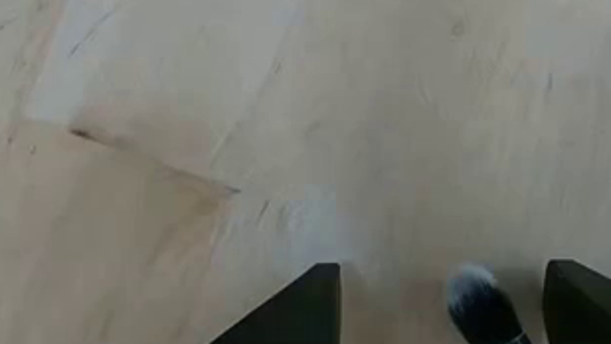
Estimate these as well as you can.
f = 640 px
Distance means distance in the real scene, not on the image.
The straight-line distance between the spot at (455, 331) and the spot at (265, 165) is 0.044 m.
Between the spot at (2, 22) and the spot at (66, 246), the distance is 0.045 m.
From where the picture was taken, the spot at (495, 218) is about 0.109 m away.
